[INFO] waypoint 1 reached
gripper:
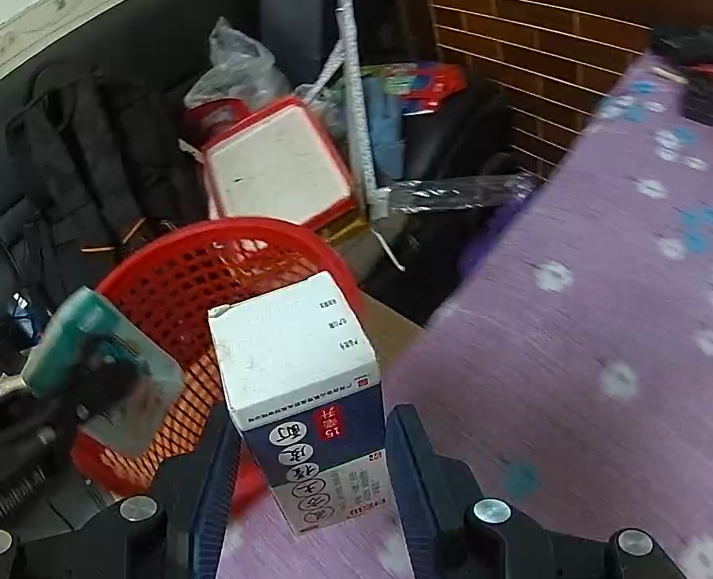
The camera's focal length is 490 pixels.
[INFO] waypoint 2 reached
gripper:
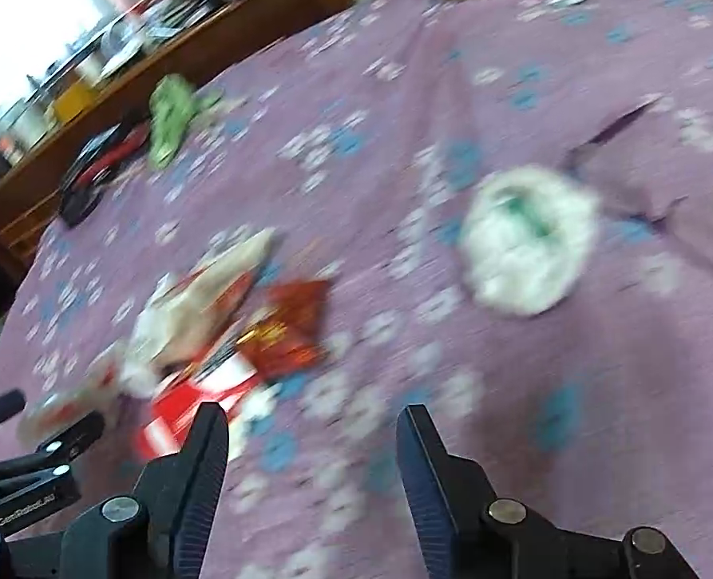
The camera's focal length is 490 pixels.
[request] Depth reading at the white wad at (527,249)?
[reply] 8.1 inches
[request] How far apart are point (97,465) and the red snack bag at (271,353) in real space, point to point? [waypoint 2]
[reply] 6.7 inches
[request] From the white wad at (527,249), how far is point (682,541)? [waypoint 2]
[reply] 5.4 inches
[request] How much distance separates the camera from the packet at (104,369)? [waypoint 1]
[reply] 7.8 inches
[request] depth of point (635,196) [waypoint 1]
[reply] 13.1 inches
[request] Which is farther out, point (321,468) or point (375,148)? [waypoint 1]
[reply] point (375,148)
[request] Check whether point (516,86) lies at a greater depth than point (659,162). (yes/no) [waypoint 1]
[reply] yes
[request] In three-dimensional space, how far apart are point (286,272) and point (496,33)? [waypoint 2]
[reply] 11.8 inches
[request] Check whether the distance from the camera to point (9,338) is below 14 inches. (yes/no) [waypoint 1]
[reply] no
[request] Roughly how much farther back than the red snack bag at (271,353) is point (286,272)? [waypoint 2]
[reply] 3.4 inches
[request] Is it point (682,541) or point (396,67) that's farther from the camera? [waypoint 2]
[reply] point (396,67)
